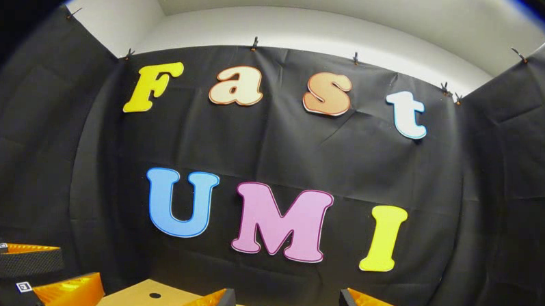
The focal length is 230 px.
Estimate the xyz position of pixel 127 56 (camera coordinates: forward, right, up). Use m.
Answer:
(1.064, -0.915, 0.774)

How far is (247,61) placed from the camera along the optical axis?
0.967m

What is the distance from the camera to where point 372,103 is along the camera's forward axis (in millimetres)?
860

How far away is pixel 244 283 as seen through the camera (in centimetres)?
73.0

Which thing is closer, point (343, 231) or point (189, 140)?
point (343, 231)

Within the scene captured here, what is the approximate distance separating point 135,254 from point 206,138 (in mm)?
745

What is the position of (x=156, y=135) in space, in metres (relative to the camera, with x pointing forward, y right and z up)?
(0.901, -0.522, 0.112)

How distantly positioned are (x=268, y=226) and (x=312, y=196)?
0.662ft

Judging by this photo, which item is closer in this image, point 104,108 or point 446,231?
point 446,231

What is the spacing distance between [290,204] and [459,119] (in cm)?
99.5

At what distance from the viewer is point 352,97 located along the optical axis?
0.877 meters

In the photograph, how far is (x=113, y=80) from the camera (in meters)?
0.984

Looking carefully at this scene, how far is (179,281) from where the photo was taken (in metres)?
0.781

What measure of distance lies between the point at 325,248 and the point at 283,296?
0.300 meters

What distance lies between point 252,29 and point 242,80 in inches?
18.11

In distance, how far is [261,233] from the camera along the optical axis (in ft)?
2.457

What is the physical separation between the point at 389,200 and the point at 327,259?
35.1 cm

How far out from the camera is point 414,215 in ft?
2.321

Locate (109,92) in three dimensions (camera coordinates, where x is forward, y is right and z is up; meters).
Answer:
(0.965, -0.914, 0.454)

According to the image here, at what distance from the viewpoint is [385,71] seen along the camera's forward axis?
0.922m
